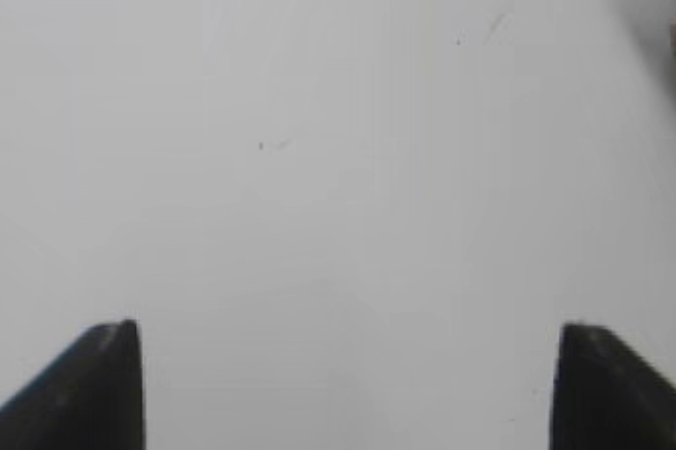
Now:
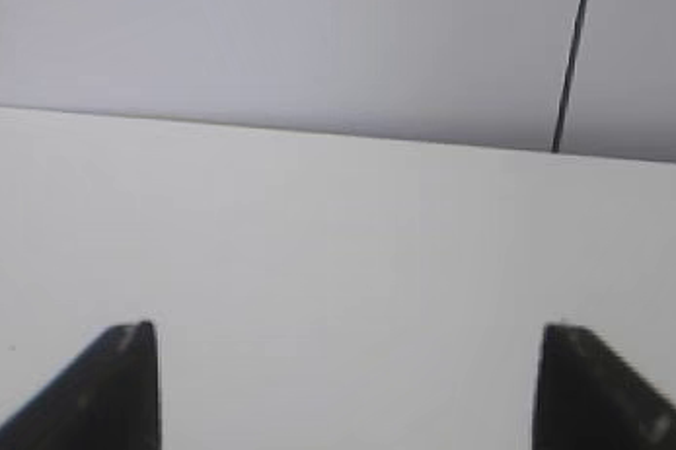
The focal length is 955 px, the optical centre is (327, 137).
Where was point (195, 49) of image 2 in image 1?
out of view
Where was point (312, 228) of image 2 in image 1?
out of view
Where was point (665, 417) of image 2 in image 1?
on the gripper
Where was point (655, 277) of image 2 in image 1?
out of view
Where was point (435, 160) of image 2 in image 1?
out of view
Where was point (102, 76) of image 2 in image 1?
out of view
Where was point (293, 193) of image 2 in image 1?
out of view
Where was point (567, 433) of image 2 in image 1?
on the gripper
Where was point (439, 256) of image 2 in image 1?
out of view
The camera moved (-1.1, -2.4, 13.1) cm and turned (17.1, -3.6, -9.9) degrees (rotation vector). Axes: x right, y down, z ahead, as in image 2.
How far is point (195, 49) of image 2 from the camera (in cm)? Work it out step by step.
Same point in image 1: out of view, so can't triangulate
Depth by eye ≈ 62.8 cm
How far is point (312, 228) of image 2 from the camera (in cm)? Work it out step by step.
Same point in image 1: out of view, so can't triangulate
Depth by eye ≈ 52.6 cm
